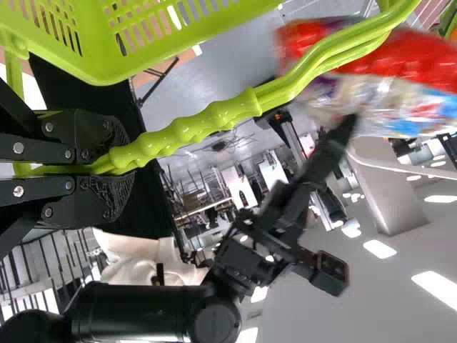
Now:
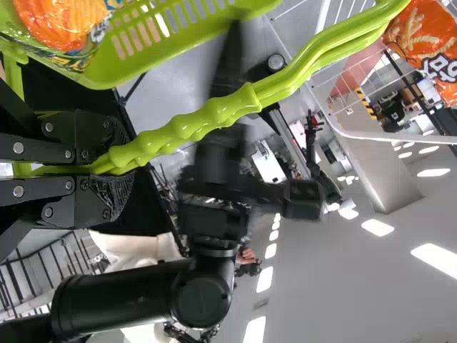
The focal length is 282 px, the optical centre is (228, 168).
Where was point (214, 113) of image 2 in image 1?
moved
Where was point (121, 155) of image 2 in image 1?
moved
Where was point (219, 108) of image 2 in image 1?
moved
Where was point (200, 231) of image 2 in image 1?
moved
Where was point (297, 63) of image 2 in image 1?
moved
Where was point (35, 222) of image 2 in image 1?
on the gripper
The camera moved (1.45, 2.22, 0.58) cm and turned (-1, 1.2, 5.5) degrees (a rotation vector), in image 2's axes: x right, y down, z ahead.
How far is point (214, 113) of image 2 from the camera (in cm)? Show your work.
Match in image 1: it moved, so can't triangulate
Depth ≈ 16.9 cm
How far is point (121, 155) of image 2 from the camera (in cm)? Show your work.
Match in image 1: it moved, so can't triangulate
Depth ≈ 17.8 cm
